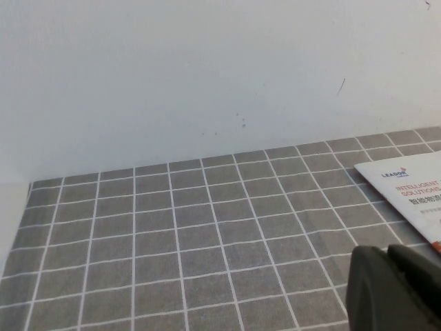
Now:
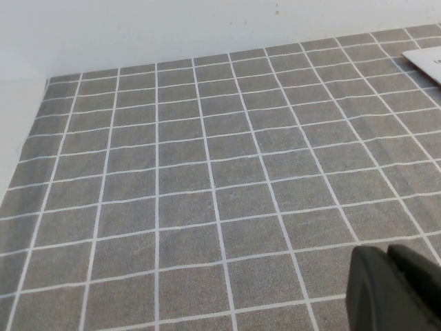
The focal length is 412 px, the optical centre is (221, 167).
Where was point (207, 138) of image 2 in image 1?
[180, 252]
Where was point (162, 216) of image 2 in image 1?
out of view
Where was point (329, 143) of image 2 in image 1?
[290, 259]
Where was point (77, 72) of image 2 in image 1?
[59, 176]
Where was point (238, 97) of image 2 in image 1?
[209, 207]
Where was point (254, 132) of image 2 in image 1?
[223, 245]
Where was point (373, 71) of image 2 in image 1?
[328, 182]
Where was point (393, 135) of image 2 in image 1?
[345, 252]
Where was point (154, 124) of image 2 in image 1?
[130, 236]
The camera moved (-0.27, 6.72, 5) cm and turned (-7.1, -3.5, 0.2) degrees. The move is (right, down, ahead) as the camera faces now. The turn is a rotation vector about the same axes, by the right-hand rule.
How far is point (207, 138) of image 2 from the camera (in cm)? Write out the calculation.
Match in image 1: (180, 252)
Lens distortion: small
Corrected for the turn = (180, 252) rotated by (7.1, 3.5, -0.2) degrees = (206, 200)
Parallax in y = 200 − 138 = 62 px
Pixels from centre = 200 − 167 = 33 px
Depth = (focal length × move down − pixels from centre × move ahead) / parallax = (412 × 6.72 − 33 × 5) / 62 = (2768.64 − 165) / 62 = 2603.64 / 62 = 42.0 cm
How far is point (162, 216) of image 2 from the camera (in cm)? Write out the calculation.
Match in image 1: out of view, so can't triangulate
Depth ≈ 34.1 cm
